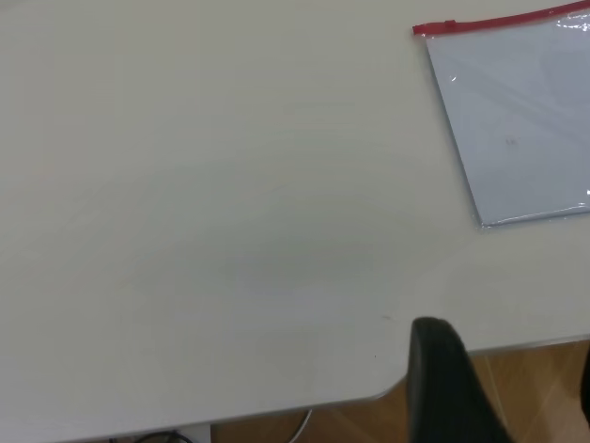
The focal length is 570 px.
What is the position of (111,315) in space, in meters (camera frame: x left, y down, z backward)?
(0.151, 0.078, -0.478)

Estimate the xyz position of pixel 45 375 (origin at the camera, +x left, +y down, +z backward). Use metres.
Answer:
(0.196, 0.121, -0.458)

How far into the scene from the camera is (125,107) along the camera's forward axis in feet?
1.86

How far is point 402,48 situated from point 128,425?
0.44 metres

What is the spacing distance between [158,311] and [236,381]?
3.47 inches

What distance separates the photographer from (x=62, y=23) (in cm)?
61.6

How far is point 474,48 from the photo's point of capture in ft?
1.95

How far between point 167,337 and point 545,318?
30.9 cm

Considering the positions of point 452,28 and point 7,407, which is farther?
point 452,28

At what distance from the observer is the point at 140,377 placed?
45.6 centimetres

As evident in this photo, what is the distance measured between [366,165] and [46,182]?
294 mm

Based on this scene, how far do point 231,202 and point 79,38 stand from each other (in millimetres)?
254

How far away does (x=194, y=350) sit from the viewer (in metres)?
0.47

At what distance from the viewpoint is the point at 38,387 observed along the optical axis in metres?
0.45

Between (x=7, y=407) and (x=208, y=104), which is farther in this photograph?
(x=208, y=104)

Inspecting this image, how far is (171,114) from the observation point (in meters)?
0.56

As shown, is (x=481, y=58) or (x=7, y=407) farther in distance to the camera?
(x=481, y=58)

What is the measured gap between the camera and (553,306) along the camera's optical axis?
0.48m

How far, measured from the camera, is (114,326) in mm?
474

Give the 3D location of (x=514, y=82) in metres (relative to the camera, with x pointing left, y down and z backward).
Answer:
(-0.217, -0.138, -0.573)

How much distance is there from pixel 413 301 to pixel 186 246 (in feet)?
0.66
